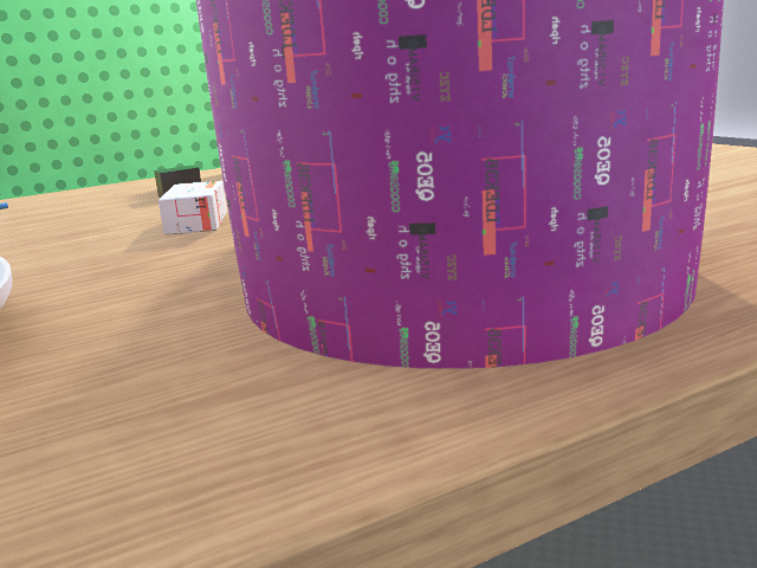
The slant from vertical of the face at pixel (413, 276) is 2°.
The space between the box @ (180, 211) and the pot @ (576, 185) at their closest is 9.7 cm.
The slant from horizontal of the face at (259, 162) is 89°.
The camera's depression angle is 18°.
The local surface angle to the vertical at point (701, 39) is 0°.
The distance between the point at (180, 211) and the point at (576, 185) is 31.0 cm.
